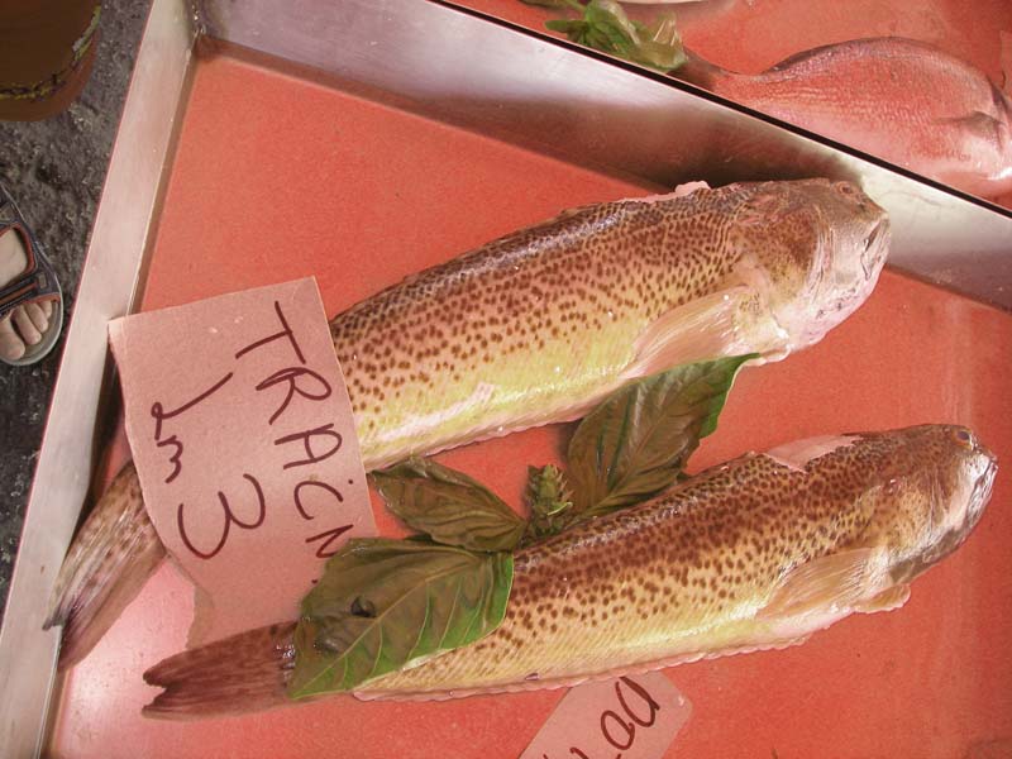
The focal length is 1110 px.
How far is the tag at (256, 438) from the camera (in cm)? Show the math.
Endpoints: (210, 297), (290, 618)
Actual size ≈ 12.7 cm
Size in pixels = √((290 − 210)² + (618 − 297)²) = 331 px
Distance = focal length × actual size / size in pixels = 1110 × 12.7 / 331 = 42.6 cm
